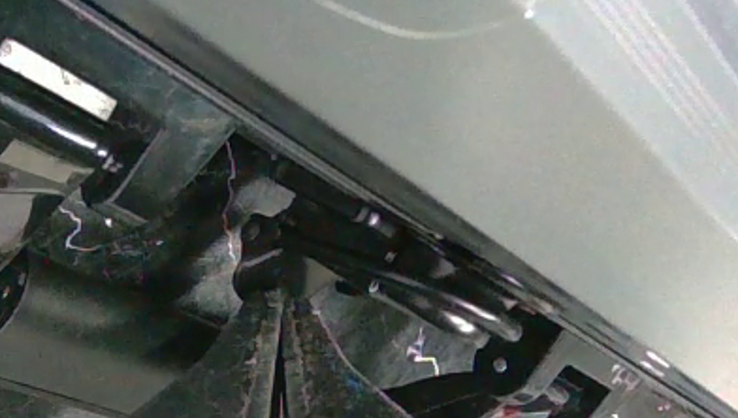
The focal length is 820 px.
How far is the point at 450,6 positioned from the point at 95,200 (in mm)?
61

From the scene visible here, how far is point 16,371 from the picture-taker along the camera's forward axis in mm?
124

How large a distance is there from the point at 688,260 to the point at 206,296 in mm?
106

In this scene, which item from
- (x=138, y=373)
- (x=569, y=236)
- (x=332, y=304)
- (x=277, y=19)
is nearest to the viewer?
(x=277, y=19)

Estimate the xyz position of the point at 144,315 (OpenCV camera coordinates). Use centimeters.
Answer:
(-3.8, 1.8, 13.5)

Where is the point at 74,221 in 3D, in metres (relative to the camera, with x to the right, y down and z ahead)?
(-0.053, 0.002, 0.141)

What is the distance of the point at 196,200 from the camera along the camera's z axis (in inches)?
6.16

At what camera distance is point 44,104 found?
8.7 cm

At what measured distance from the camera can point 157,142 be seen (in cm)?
9.4

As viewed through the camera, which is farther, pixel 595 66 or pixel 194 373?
pixel 194 373

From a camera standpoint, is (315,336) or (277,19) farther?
(315,336)

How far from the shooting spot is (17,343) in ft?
0.39

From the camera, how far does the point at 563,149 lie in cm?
6.3

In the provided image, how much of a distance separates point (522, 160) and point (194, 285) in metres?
0.11

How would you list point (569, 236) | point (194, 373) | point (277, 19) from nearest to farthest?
point (277, 19)
point (569, 236)
point (194, 373)

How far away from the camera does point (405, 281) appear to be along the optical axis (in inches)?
4.54

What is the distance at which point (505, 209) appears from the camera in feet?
0.22

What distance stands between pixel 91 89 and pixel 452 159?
47mm

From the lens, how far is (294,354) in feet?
0.36

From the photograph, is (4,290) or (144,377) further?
(144,377)

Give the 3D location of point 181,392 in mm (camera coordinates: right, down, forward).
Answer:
(-22, 22, 94)
